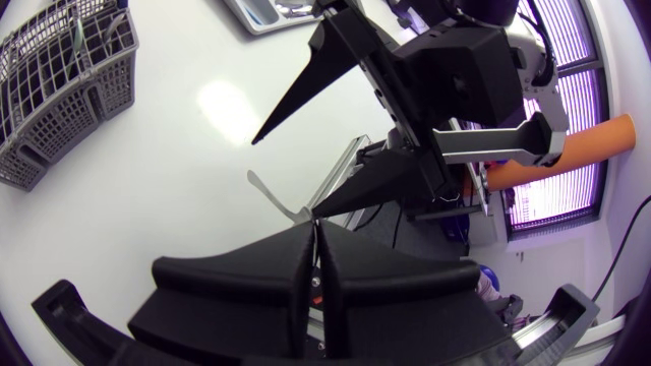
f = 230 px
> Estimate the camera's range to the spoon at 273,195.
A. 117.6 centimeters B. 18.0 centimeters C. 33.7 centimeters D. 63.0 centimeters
C
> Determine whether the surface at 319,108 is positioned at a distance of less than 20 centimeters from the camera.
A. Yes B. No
B
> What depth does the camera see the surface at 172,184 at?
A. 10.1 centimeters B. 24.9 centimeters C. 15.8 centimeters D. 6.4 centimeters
B
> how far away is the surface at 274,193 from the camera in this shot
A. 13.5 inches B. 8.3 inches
A
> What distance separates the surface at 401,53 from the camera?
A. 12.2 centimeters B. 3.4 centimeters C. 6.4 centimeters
A
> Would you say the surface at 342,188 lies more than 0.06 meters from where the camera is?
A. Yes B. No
A
